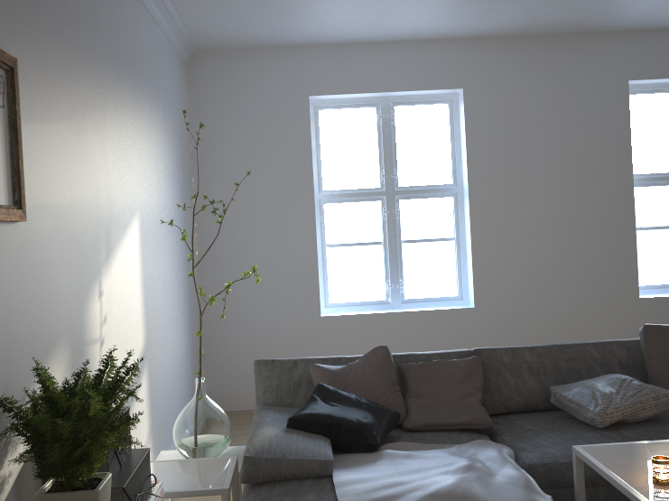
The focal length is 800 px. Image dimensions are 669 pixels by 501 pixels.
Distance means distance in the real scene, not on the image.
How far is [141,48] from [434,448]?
259cm

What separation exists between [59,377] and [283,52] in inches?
161

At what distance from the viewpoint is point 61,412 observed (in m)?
2.09

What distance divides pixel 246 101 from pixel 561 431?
12.0 ft

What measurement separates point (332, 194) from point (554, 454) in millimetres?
3531

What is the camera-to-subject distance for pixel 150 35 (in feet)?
15.1

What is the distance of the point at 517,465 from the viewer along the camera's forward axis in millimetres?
3128

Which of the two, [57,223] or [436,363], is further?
[436,363]

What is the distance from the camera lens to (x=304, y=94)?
6.17 meters

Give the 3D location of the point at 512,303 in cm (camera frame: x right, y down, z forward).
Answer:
(139, 42, 629)

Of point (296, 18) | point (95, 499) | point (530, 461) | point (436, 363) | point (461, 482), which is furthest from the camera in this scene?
point (296, 18)

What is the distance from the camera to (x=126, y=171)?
3784mm

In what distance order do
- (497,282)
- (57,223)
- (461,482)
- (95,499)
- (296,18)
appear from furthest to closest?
(497,282)
(296,18)
(461,482)
(57,223)
(95,499)

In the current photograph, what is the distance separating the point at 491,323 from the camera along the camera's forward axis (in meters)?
6.29

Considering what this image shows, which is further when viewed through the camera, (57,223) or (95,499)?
(57,223)

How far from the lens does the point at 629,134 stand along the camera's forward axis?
629 centimetres

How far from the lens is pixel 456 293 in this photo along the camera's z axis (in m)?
6.52

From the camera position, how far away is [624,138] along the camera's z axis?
629 centimetres

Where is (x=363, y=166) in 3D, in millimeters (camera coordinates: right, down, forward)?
(233, -679, 6460)

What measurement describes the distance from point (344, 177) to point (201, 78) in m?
1.36

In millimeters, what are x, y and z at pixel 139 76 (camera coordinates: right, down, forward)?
(-1034, -924, 4216)

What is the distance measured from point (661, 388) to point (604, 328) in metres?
2.82

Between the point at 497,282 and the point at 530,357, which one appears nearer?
the point at 530,357
